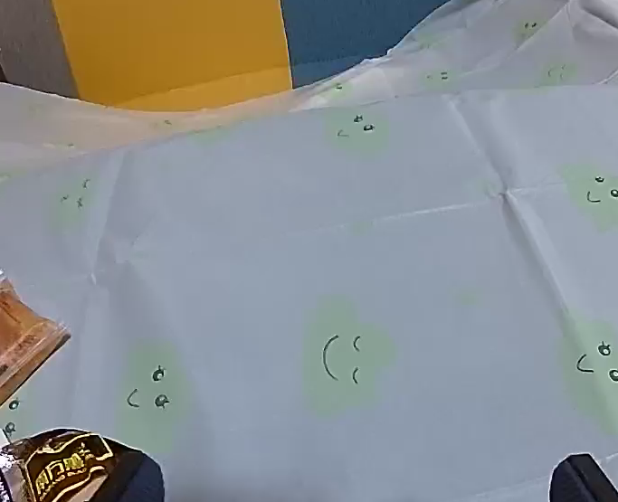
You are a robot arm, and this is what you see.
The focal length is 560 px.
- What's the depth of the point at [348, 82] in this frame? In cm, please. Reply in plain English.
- 68.9 cm from the camera.
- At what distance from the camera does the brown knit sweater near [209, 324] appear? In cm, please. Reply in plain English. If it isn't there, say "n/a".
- n/a
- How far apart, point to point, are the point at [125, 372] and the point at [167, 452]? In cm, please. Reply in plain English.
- ~5.6 cm
